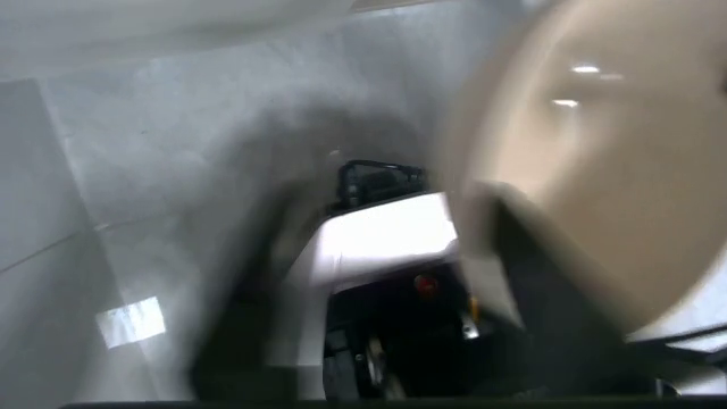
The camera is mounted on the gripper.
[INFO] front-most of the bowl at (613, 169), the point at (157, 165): bowl at (613, 169)
